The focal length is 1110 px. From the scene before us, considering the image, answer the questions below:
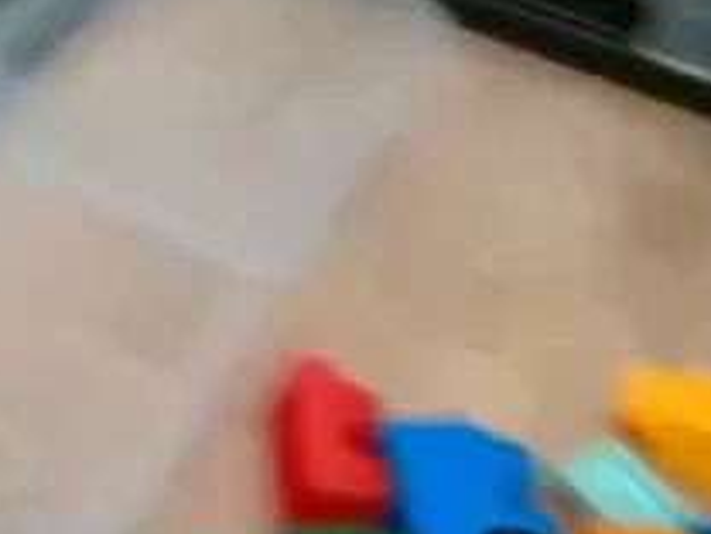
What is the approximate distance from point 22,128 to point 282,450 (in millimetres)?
220

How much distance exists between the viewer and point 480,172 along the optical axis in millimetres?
591

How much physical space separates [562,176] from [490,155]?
3.6 cm

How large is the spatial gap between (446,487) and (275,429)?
71mm

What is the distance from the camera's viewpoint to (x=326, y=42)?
2.081 feet

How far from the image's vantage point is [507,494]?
418mm

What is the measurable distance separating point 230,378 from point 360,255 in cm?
9.9

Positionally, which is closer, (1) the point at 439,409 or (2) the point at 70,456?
(2) the point at 70,456

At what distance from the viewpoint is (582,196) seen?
0.595 metres

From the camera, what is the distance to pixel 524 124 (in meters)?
0.624

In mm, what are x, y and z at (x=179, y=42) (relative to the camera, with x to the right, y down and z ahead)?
(-96, -121, 608)

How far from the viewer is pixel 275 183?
54.9 centimetres

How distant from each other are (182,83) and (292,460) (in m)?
0.244

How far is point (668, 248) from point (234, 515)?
270mm

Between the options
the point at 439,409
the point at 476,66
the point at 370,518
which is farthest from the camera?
the point at 476,66

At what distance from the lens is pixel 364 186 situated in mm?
566

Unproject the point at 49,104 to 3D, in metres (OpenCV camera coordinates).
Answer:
(-0.154, -0.083, 0.552)

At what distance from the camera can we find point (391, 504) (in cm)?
41.1

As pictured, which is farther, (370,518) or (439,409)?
(439,409)

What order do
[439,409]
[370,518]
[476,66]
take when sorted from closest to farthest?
[370,518], [439,409], [476,66]

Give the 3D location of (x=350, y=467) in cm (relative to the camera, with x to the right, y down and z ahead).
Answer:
(-0.3, 7.4, 41.3)

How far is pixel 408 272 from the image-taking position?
53.2 cm
